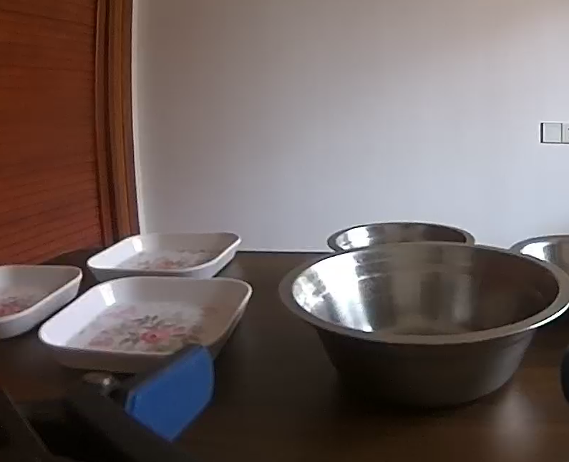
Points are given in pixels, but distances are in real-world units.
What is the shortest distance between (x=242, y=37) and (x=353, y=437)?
2.24m

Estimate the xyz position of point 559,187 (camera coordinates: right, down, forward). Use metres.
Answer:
(1.118, -0.179, 1.963)

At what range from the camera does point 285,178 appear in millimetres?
2329

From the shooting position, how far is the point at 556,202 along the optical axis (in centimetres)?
197.9

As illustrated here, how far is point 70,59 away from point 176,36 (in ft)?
3.90

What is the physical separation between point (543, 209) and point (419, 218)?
0.53m

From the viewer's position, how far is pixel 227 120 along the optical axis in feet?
7.75

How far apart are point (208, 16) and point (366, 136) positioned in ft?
3.03

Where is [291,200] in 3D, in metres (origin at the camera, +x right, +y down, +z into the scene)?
(0.031, -0.133, 2.341)

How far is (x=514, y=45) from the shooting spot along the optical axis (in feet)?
6.26

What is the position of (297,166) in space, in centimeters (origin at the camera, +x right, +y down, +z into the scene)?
(5.4, -27.7, 230.0)

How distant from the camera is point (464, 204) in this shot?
2.11m

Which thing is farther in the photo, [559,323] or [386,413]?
[559,323]

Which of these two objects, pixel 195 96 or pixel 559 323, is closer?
pixel 559 323

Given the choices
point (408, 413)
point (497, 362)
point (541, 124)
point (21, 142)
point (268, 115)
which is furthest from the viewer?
point (268, 115)

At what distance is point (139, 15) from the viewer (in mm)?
2398

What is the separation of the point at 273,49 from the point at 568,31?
1257 mm

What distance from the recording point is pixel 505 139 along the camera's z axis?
2.00 meters

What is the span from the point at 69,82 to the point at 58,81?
0.05 m

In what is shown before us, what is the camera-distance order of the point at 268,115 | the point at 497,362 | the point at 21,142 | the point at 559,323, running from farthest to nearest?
the point at 268,115 > the point at 21,142 > the point at 559,323 > the point at 497,362

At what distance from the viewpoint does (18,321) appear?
15.27 inches

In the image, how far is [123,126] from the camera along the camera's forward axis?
237.9cm

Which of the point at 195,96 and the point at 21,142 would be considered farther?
the point at 195,96
